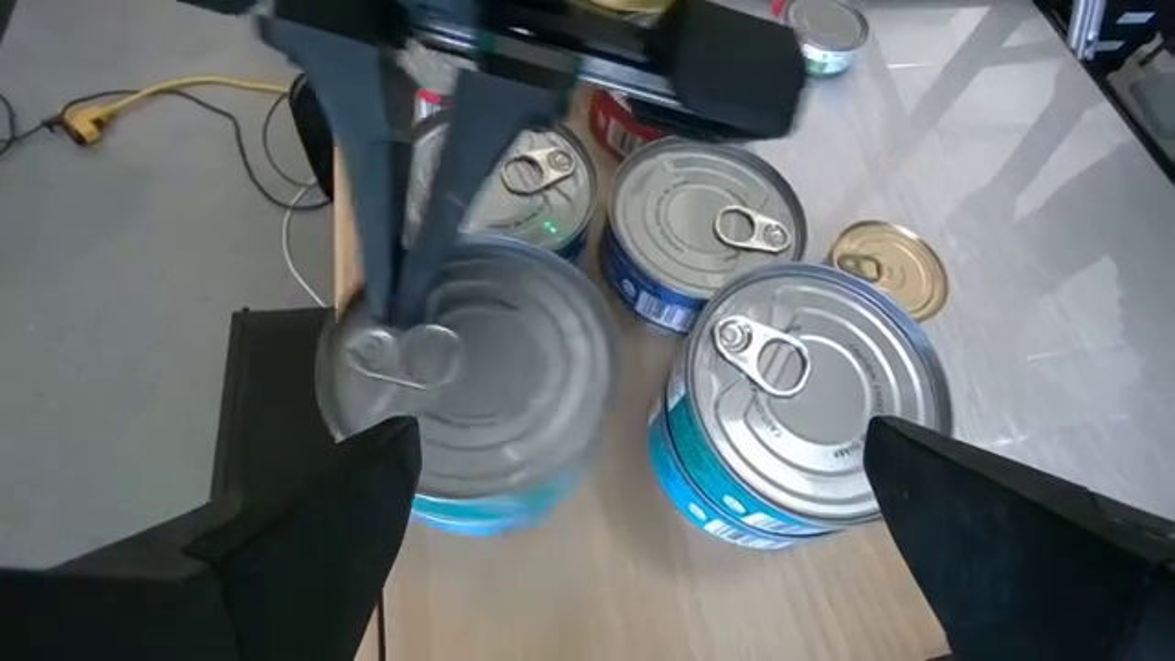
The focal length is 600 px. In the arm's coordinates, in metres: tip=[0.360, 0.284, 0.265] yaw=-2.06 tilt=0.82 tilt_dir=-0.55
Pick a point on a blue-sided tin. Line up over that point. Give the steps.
Blue-sided tin: pixel (805, 358)
Where the gripper would land: (601, 537)
Error right in the picture ≈ 0.060 m
Error up in the picture ≈ 0.047 m
Picture right, in the arm's axes = (cos(yaw), sin(yaw)) = (cos(-2.06), sin(-2.06)) = (-0.470, -0.883)
Picture up, in the arm's axes = (-sin(yaw), cos(yaw)) = (0.883, -0.470)
Move = error right * picture right + error up * picture up = 0.060 * (-0.470, -0.883) + 0.047 * (0.883, -0.470) = (0.013, -0.075) m
Target = tip + move = (0.360, 0.284) + (0.013, -0.075) = (0.373, 0.209) m
Distance to move = sqrt(0.013^2 + (-0.075)^2) = 0.076 m
Lined up already (within 0.02 m)? 0.076 >= 0.02, so no
